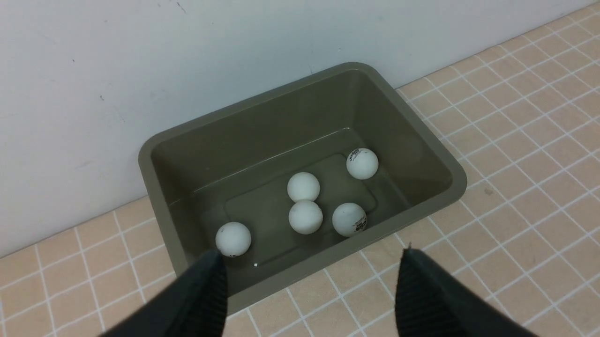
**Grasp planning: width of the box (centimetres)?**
30.8 cm.

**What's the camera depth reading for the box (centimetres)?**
43.8 cm.

